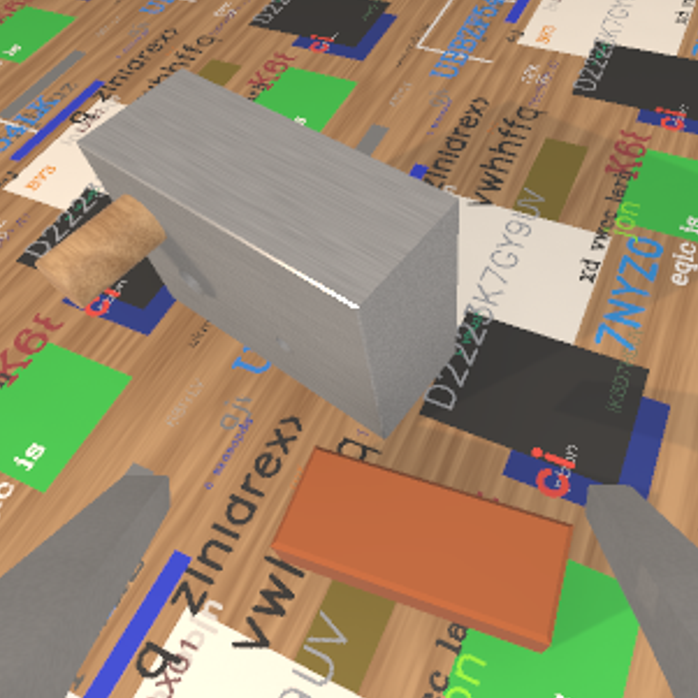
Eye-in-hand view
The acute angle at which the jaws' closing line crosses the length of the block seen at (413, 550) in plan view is 19°.
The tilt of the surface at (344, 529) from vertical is 90°.
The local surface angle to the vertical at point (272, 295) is 0°.
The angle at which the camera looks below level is 57°.
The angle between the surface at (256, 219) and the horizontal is 0°.
